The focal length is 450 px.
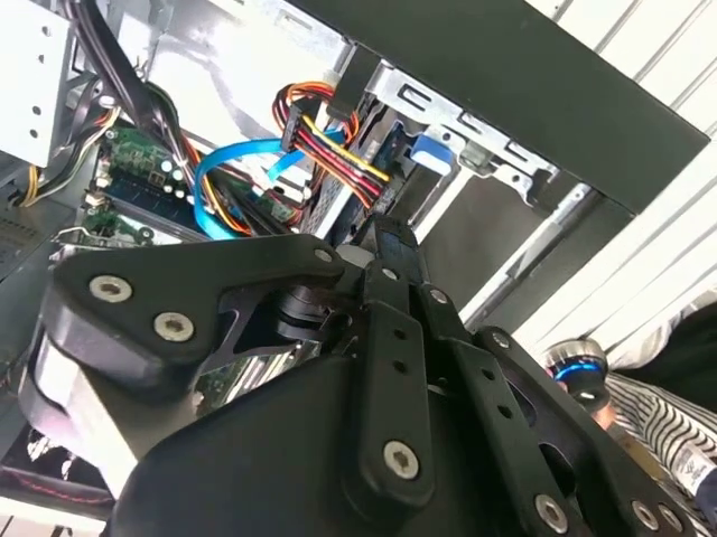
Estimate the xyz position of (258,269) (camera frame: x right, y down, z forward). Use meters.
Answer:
(-0.021, 0.001, 0.095)

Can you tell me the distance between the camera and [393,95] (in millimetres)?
156

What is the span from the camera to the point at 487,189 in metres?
0.29

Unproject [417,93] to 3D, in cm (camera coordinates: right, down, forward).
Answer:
(2.1, -6.1, 15.5)

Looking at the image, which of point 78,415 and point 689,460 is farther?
point 689,460

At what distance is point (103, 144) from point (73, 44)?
18.1cm

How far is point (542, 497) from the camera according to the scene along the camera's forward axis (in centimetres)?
6.8

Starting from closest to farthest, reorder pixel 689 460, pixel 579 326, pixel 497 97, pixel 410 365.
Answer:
pixel 410 365 → pixel 497 97 → pixel 579 326 → pixel 689 460

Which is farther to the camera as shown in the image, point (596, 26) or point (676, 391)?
point (676, 391)

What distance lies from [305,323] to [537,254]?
12.8 cm

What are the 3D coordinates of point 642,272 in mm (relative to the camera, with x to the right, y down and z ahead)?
(269, 6, 414)

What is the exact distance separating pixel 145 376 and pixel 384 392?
37 millimetres

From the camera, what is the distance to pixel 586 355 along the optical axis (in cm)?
45.4

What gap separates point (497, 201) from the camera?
269mm

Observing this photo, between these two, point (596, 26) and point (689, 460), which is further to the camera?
point (689, 460)

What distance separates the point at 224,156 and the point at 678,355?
30.97 inches

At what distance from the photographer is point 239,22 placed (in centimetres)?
29.1

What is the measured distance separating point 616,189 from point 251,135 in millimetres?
255

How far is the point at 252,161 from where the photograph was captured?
283 millimetres

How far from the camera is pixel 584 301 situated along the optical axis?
0.44 metres

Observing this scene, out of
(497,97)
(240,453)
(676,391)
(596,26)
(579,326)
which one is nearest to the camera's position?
(240,453)

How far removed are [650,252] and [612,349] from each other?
127mm

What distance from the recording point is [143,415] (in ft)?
0.22
